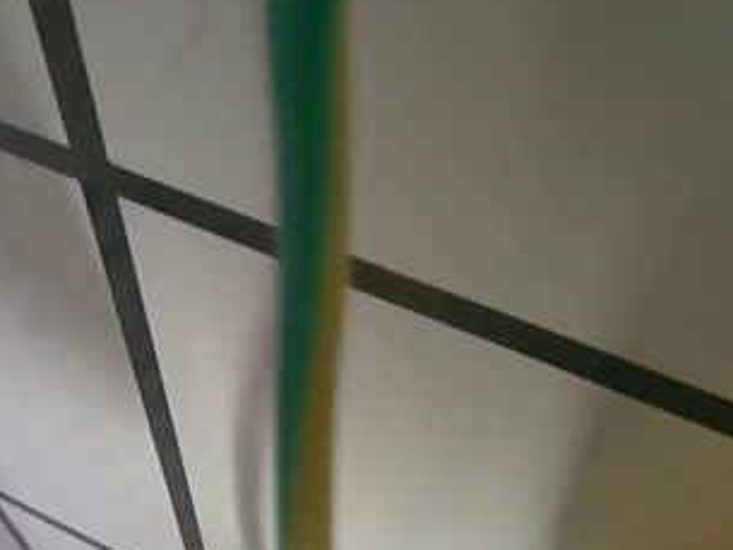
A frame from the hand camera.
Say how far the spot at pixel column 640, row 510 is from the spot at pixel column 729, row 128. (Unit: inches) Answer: 1.6 inches
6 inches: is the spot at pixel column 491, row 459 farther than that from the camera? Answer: no
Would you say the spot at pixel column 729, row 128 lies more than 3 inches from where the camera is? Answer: no
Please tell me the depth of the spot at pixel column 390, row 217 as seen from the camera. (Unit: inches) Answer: 2.7 inches
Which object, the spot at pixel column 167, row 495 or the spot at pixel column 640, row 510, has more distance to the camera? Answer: the spot at pixel column 167, row 495
